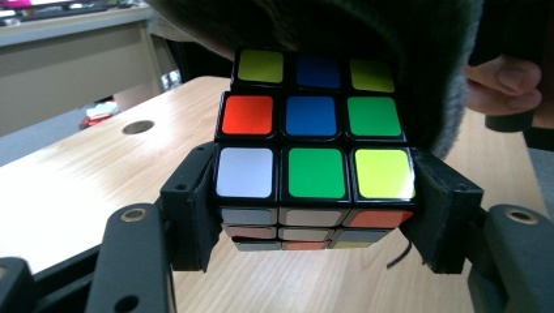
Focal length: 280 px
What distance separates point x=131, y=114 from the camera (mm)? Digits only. 501
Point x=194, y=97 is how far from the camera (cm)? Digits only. 54.8
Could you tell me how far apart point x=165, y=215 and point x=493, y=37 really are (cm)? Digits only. 16.3
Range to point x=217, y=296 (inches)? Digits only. 8.0
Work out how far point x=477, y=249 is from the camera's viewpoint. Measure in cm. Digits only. 6.7
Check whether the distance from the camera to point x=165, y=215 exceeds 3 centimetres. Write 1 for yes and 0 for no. 1
